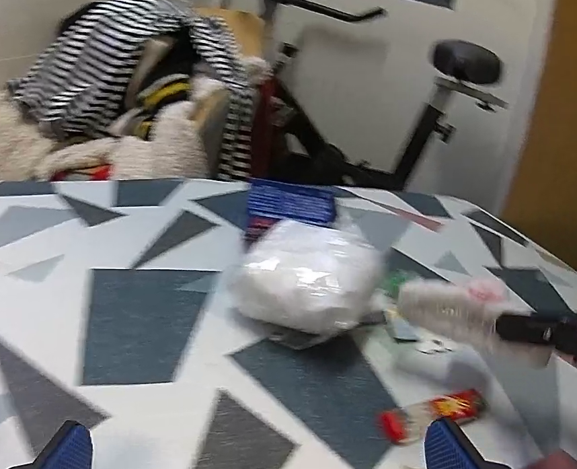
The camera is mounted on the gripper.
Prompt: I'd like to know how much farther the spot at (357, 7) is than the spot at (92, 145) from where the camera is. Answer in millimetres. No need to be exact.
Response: The spot at (357, 7) is farther from the camera than the spot at (92, 145) by 517 millimeters.

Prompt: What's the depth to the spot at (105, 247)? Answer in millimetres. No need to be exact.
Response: The distance from the camera to the spot at (105, 247) is 386 millimeters.

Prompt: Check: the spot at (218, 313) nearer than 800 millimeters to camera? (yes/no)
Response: Yes.

